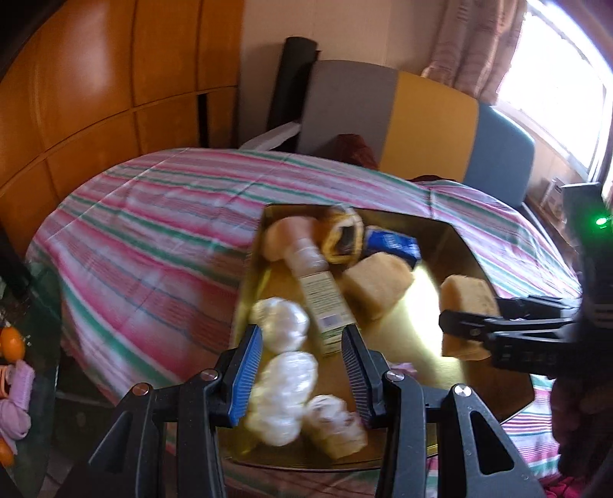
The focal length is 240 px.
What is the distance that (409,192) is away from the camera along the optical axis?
1.522 feet

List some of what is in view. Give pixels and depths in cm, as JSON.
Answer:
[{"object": "sponge", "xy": [466, 306], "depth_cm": 14.3}]

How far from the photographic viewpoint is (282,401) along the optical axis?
136mm

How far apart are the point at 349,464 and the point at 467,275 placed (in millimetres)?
262

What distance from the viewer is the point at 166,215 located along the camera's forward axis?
1.113 ft

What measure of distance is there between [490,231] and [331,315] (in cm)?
47.8

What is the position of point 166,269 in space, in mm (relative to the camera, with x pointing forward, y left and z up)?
(259, 168, -3)

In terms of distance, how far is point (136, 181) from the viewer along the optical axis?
430 mm

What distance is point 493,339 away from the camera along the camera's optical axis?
0.363ft

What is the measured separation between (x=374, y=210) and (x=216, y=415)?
11.41 inches

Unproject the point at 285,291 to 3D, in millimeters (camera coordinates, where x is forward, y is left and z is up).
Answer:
(252, 17, -27)

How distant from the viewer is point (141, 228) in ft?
1.02

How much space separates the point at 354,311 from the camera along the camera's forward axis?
0.24m

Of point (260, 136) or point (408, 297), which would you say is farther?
point (260, 136)

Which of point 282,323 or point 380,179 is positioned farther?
point 380,179

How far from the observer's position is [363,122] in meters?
0.82

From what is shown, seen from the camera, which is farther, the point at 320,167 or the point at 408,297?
the point at 320,167
